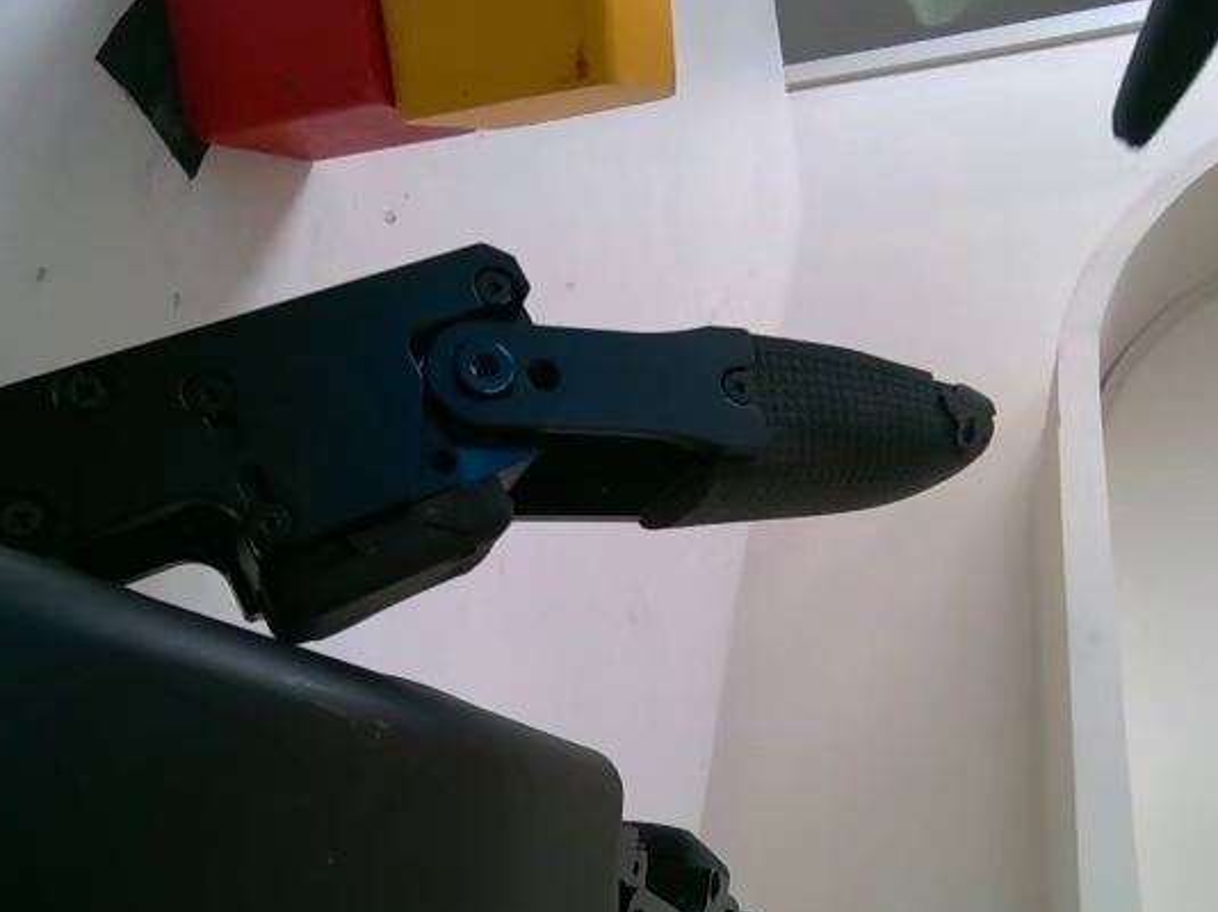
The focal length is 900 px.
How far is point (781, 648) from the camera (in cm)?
91.0
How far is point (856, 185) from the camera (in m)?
1.260
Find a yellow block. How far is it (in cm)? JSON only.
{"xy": [480, 58], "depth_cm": 16.6}
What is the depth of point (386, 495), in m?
0.084
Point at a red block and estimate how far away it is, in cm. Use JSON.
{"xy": [283, 69], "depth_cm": 17.6}
